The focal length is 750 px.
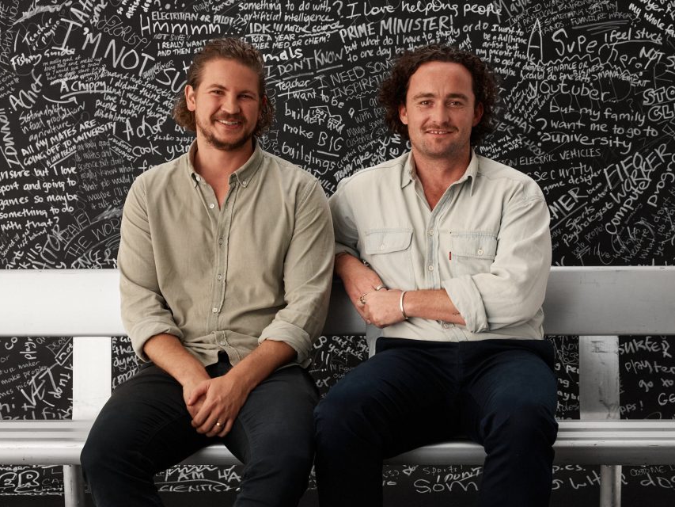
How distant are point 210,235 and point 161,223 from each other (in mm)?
163

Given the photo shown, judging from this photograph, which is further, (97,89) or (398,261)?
(97,89)

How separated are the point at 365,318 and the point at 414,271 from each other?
0.74 ft

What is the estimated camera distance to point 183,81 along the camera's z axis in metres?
3.30

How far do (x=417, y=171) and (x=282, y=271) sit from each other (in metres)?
0.61

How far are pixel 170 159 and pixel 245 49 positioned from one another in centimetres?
95

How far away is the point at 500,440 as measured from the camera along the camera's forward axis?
6.44ft

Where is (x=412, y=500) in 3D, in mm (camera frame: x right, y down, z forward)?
(336, 1102, 3354)

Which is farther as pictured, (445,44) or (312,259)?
(445,44)

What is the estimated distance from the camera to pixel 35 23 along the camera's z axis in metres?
3.27

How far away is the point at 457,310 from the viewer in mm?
2315

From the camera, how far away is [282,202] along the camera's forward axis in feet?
8.05

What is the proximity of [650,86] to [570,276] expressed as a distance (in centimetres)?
109

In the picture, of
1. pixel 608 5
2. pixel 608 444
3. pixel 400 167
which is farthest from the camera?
pixel 608 5

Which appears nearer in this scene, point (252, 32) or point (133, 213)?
point (133, 213)

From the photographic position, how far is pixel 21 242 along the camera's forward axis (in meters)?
3.33

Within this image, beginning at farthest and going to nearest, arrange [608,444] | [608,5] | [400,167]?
[608,5] → [400,167] → [608,444]

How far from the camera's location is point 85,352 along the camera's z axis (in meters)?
2.71

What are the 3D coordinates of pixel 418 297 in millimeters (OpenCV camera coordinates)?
(255, 139, 2369)

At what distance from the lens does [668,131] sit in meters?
3.21

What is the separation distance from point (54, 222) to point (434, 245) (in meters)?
1.79

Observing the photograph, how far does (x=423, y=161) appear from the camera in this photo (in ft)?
8.58

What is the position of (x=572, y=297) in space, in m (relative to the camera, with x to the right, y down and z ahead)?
(0.84, 0.16, 2.67)
